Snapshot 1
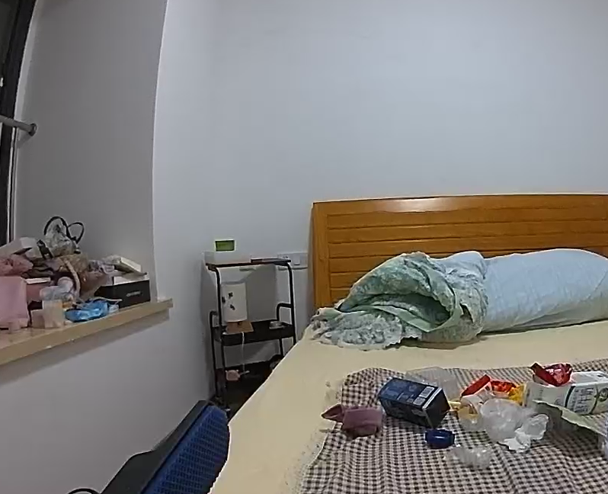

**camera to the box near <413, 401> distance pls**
about 2.7 ft

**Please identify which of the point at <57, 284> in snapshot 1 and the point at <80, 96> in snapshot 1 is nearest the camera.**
the point at <57, 284> in snapshot 1

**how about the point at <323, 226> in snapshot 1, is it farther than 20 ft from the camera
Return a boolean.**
false

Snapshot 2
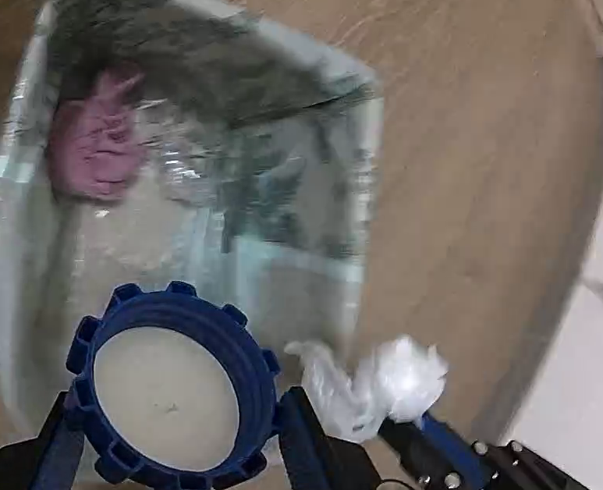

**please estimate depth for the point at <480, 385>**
about 2.5 ft

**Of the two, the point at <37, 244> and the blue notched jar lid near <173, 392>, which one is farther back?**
the point at <37, 244>

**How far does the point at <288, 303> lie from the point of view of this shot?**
about 1.1 ft

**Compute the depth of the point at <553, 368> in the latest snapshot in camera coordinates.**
about 2.4 ft

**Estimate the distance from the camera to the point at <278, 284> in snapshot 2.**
about 1.1 ft

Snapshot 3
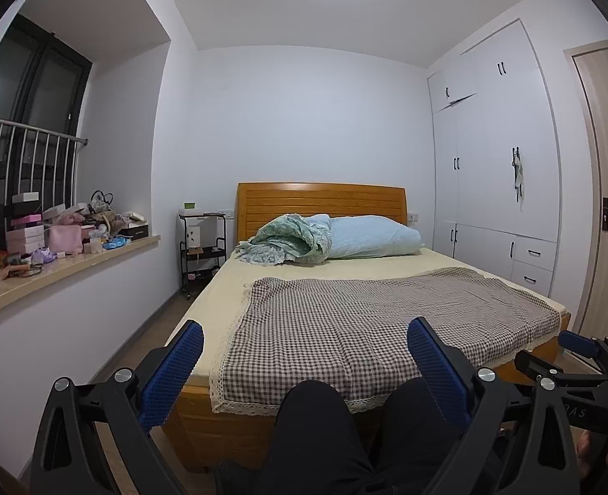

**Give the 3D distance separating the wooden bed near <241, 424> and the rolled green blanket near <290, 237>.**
about 4.1 ft

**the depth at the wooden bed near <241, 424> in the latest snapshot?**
about 1.6 ft

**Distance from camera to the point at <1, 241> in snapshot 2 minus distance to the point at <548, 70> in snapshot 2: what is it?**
about -2.3 ft

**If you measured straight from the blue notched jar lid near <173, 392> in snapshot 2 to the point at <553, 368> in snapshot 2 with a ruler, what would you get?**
about 2.6 ft

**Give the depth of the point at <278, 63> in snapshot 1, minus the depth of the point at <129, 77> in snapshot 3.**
4.1 ft

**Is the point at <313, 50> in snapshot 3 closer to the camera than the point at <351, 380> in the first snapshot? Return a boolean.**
false

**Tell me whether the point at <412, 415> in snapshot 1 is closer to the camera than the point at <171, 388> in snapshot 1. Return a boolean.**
true

